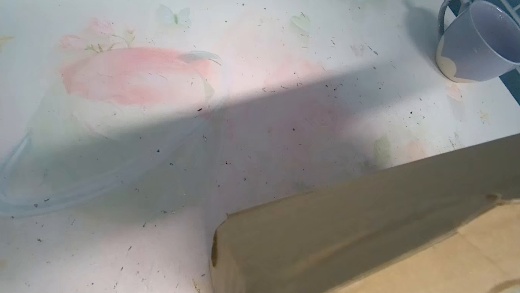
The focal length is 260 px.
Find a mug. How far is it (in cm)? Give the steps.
Position in the image: (483, 48)
Edges: (481, 80), (485, 1)
Size in pixels = √((485 − 481)² + (80 − 1)²) = 79 px
Physical size ≈ 12.3 cm
Distance = focal length × physical size ÷ size in pixels = 260 × 12.3 ÷ 79 = 40.5 cm
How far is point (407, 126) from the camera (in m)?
0.394
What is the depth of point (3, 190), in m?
0.231
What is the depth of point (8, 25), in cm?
28.3
